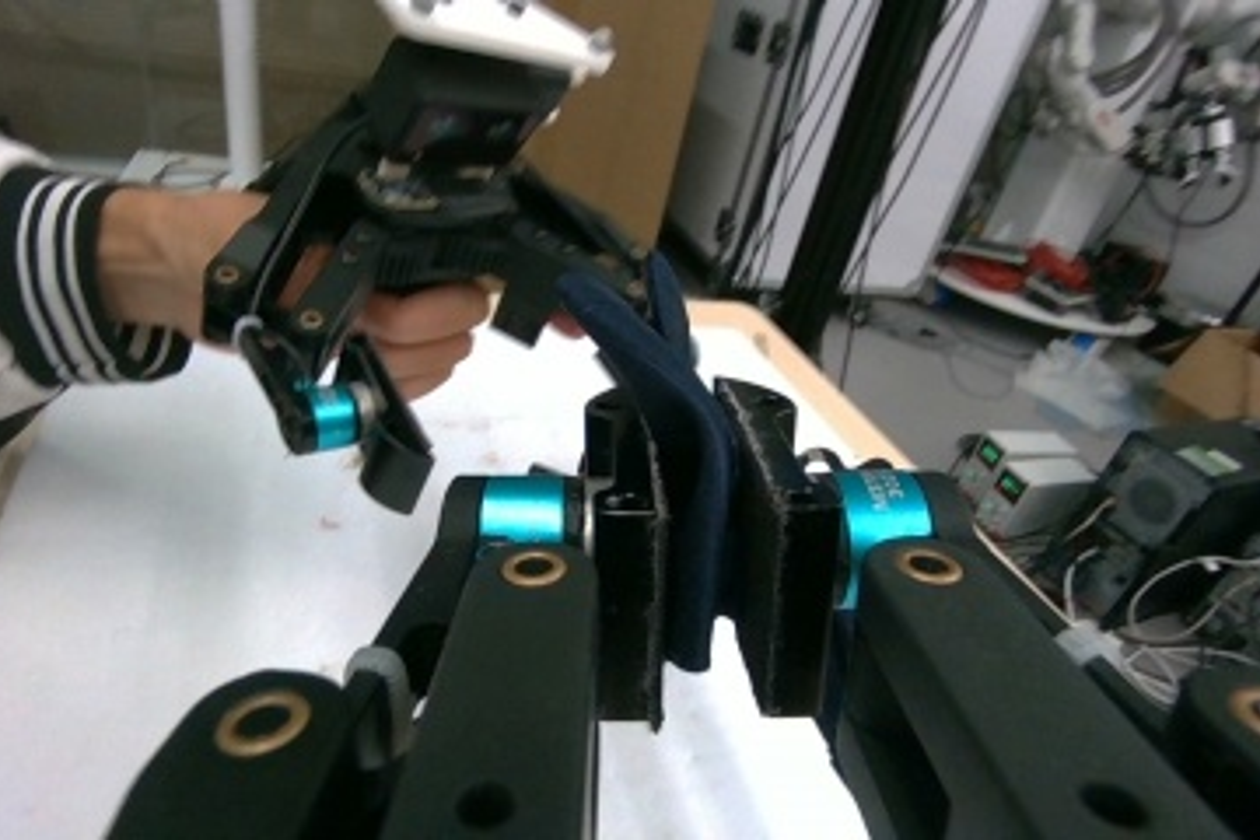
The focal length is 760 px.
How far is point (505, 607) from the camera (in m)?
0.064
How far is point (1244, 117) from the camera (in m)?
2.481
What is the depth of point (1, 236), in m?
0.267
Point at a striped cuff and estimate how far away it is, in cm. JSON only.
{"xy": [78, 348], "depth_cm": 28.3}
